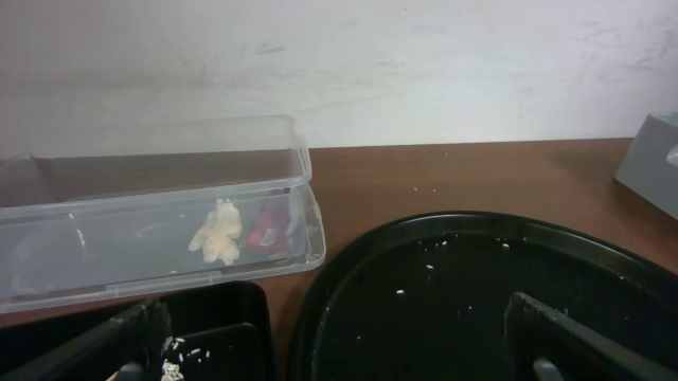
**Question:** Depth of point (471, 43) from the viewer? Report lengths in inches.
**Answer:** 22.6 in

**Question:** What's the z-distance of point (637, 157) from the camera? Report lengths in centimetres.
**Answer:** 49.7 cm

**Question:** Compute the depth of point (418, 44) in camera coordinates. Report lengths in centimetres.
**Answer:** 56.9 cm

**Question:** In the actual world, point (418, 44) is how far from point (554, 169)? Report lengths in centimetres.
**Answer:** 30.5 cm

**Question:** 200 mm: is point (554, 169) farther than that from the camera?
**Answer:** Yes

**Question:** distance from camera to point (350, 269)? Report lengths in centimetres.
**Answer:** 34.3 cm

